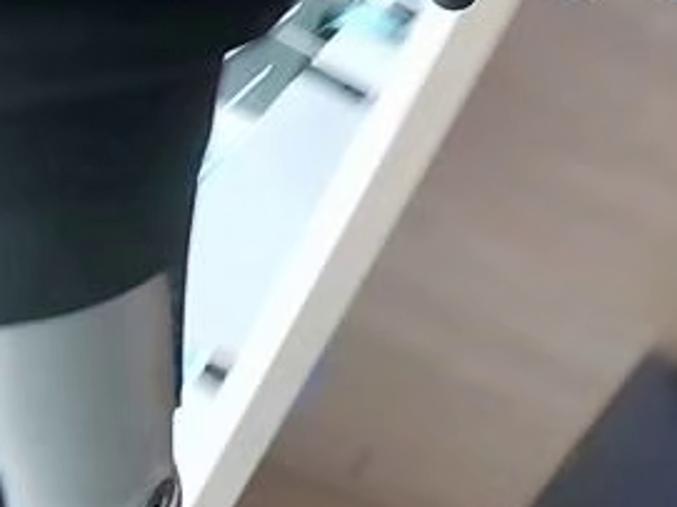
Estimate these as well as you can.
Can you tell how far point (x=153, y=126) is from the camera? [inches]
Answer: 3.2in
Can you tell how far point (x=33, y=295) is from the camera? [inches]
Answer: 3.4in
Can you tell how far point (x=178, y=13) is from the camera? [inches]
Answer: 2.6in
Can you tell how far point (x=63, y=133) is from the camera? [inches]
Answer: 2.9in
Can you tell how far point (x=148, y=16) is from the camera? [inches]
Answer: 2.5in
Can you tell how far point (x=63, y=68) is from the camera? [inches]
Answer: 2.5in
